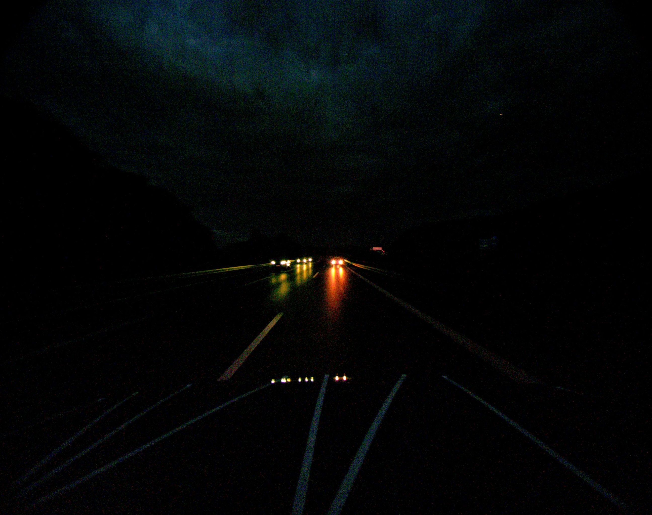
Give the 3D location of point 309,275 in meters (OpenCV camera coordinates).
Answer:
(-1.59, 1.40, 20.41)

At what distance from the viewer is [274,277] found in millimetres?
18814

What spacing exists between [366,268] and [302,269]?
985 centimetres

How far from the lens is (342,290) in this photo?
11.3m

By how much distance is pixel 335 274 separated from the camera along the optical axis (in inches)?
822

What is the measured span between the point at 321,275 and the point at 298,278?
336 centimetres

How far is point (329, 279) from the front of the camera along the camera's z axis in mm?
16658

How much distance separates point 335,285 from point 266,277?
789 centimetres

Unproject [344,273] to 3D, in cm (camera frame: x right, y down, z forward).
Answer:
(169, 131, 2280)

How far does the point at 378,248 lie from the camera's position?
69686mm

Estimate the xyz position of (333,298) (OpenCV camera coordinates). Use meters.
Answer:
(0.27, 1.56, 9.32)

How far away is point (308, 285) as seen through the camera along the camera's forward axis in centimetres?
1345

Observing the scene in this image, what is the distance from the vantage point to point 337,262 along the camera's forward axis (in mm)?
42289

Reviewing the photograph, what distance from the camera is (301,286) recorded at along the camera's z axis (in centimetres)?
1304

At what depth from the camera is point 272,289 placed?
1225 cm
